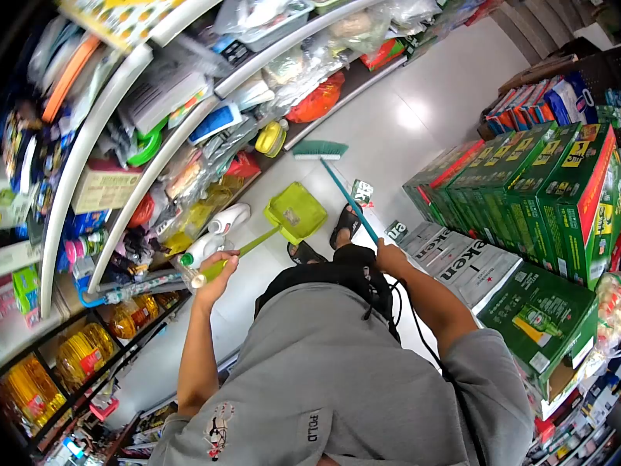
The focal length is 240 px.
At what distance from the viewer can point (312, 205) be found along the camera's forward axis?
50.22 inches

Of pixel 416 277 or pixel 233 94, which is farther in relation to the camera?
pixel 233 94

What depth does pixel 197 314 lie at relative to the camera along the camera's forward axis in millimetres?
411

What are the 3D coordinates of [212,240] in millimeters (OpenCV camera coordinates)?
(-516, 37, 1196)

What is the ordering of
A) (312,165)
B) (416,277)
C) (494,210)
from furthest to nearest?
(312,165)
(494,210)
(416,277)

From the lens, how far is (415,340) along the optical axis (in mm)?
383

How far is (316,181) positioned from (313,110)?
40.9 cm

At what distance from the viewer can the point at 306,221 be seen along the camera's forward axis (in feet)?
4.196

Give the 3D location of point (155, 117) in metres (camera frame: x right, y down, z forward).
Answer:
(-0.360, -0.264, 0.420)

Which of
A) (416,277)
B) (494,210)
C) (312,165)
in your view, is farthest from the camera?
(312,165)

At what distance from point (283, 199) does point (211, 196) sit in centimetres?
39.2

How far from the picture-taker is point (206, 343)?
404 mm

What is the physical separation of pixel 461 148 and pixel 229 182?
1.165 meters

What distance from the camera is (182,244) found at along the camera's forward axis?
1.143 metres

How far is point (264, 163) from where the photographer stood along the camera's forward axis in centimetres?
118.3

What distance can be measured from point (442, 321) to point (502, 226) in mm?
457

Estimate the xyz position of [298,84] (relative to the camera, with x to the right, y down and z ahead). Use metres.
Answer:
(-0.044, -0.476, 0.668)

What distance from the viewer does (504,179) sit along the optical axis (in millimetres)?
462

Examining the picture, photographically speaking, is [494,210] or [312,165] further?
[312,165]

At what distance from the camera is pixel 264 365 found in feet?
0.797

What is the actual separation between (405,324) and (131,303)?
97.2 centimetres

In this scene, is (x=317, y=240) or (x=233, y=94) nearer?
(x=233, y=94)

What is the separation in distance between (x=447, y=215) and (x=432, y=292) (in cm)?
70.6
